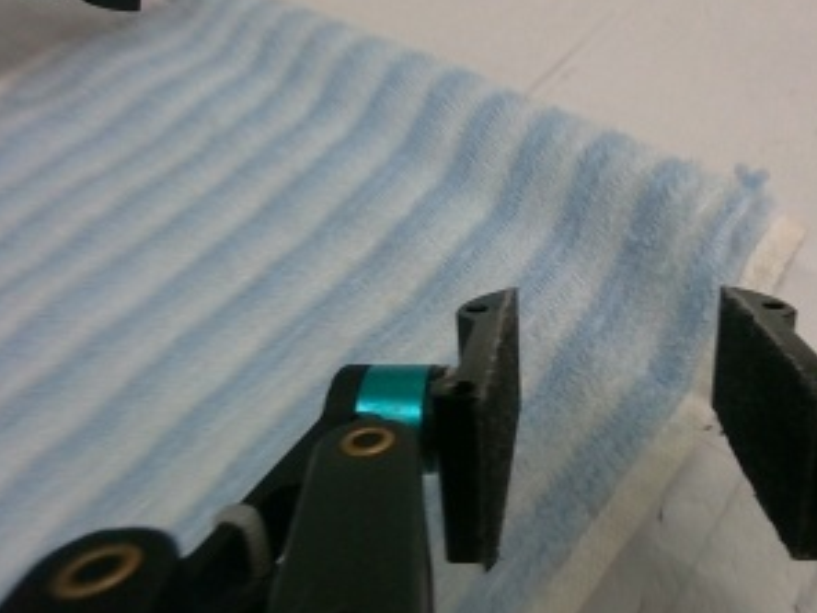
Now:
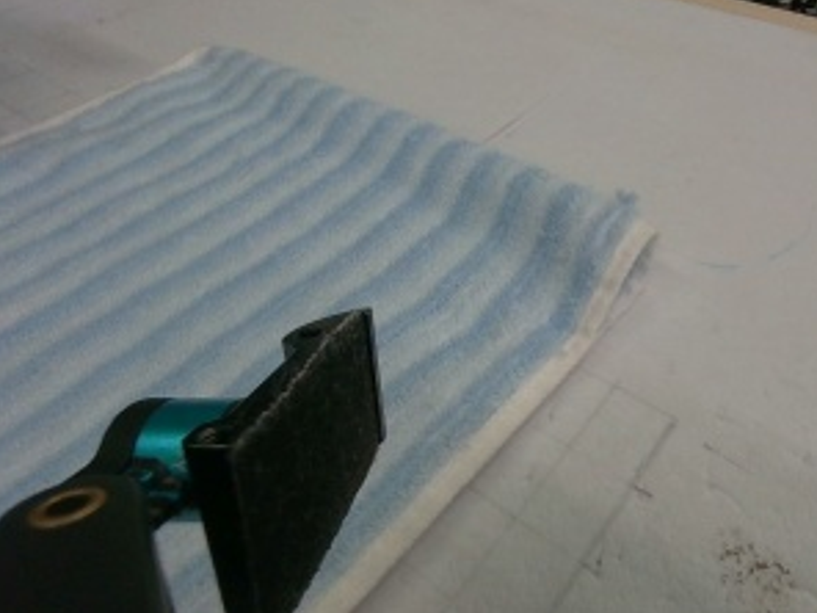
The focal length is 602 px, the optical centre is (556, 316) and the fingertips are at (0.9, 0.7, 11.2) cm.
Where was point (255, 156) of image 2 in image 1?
[235, 125]
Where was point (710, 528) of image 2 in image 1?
out of view
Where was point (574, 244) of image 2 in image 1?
[681, 255]
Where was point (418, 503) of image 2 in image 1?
out of view
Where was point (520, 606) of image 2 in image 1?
out of view
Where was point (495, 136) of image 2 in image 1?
[547, 79]
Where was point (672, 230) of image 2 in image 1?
[805, 213]
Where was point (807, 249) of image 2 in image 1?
out of view
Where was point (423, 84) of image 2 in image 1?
[448, 12]
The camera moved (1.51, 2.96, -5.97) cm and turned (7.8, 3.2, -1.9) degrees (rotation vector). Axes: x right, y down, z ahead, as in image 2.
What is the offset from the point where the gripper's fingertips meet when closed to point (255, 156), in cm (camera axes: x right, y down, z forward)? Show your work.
Same point in image 1: (235, 125)
Lens distortion: small
Corrected for the turn = (235, 125) rotated by (-7.8, -3.2, 1.9) degrees = (208, 197)
Parallax in x = 208 - 255 = -47 px
Pixels from centre = 208 - 556 = -348 px
Depth = (focal length * move right - pixels from centre * move ahead) / parallax = (602 * 1.51 - (-348) * (-5.97)) / (-47) = (909.02 - 2077.56) / (-47) = -1168.54 / (-47) = 24.9 cm
Right of the camera: about -12.6 cm
Down from the camera: about -6.7 cm
From the fingertips = (right, down, depth) - fingertips = (-12.6, -6.7, 24.9) - (0.9, 0.7, 11.2) = (-13.5, -7.4, 13.7) cm
Is that point where the fingertips would close? no
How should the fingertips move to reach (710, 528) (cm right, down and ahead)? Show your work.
Same point in image 1: out of view, so can't triangulate
Depth by eye: about 14.6 cm
Right of the camera = (x - centre x) * depth / focal length = (710 - 556) * 14.6 / 602 = 3.7 cm
Down from the camera = (y - centre y) * depth / focal length = (528 - 316) * 14.6 / 602 = 5.1 cm
From the fingertips = (right, down, depth) - fingertips = (3.7, 5.1, 14.6) - (0.9, 0.7, 11.2) = (2.8, 4.4, 3.4) cm
Is that point where the fingertips would close? no
